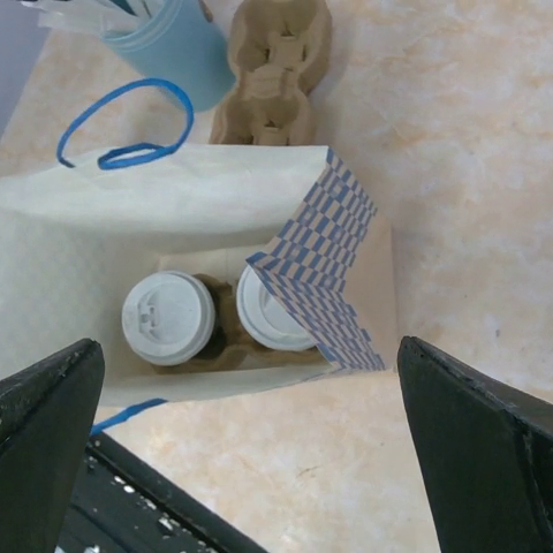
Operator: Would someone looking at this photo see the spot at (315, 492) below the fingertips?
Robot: Yes.
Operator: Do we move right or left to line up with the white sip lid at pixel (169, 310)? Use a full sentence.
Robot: Aligning the TCP with the white sip lid at pixel (169, 310) requires a shift to the left.
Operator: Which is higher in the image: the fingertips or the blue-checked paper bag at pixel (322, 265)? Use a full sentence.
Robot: In the image, the blue-checked paper bag at pixel (322, 265) appears higher than the fingertips.
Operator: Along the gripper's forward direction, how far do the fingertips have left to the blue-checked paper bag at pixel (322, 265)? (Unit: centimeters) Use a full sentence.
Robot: In the pointing direction, the distance still to close between the jaws and the blue-checked paper bag at pixel (322, 265) is 16 cm.
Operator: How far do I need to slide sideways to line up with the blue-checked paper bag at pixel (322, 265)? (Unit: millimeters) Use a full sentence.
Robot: Centering the tool tip on the blue-checked paper bag at pixel (322, 265) calls for a sideways translation of 47 mm right.
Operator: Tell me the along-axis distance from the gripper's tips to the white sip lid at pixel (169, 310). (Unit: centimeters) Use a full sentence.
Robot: Depth-wise, along the approach, the white sip lid at pixel (169, 310) lies in front of the fingers by 20 cm.
